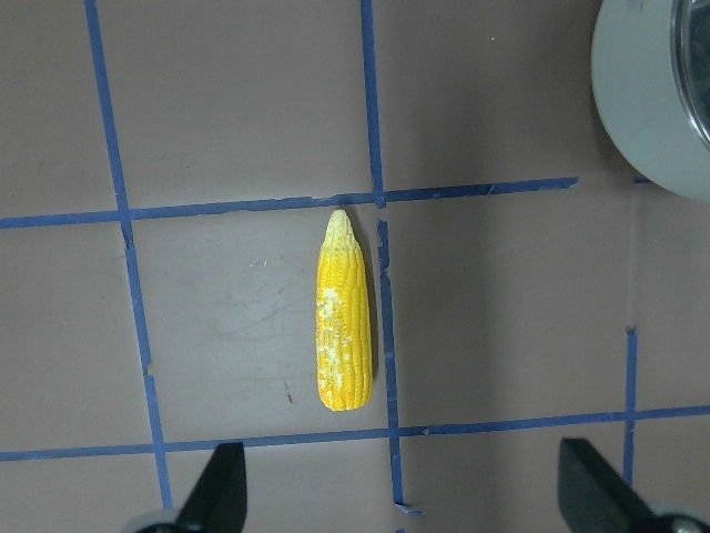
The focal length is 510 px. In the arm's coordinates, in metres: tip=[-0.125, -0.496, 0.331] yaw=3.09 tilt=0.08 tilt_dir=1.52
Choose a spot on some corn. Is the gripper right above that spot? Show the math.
Corn: at (344, 347)
Where the gripper would land: (370, 262)
Offset right in the picture ≈ -0.025 m
Offset up in the picture ≈ -0.070 m
Picture right, in the arm's axes = (cos(yaw), sin(yaw)) = (cos(3.09), sin(3.09)) = (-0.999, 0.052)
Picture up, in the arm's axes = (-sin(yaw), cos(yaw)) = (-0.052, -0.999)
Move = offset right · picture right + offset up · picture up = -0.025 · (-0.999, 0.052) + (-0.070) · (-0.052, -0.999) = (0.029, 0.069) m
Goal = tip + move = (-0.125, -0.496) + (0.029, 0.069) = (-0.096, -0.427) m
Length of the move = √(0.029² + 0.069²) = 0.075 m
Lined up (within 0.02 m)? 0.075 ≥ 0.02, so no
